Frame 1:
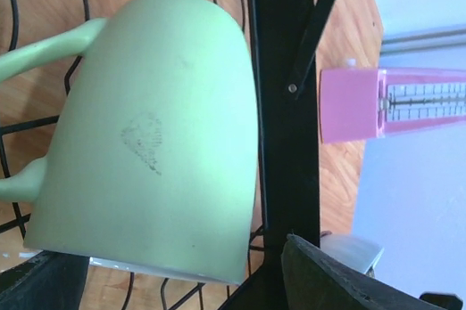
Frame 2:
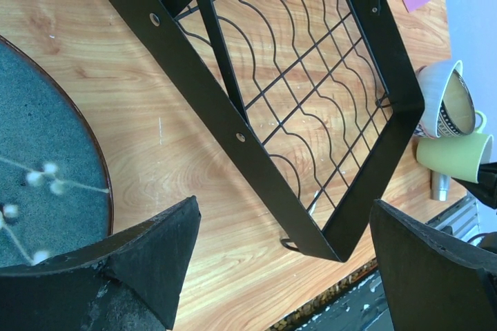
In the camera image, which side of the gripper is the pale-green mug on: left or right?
Right.

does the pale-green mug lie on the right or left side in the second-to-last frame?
Left.

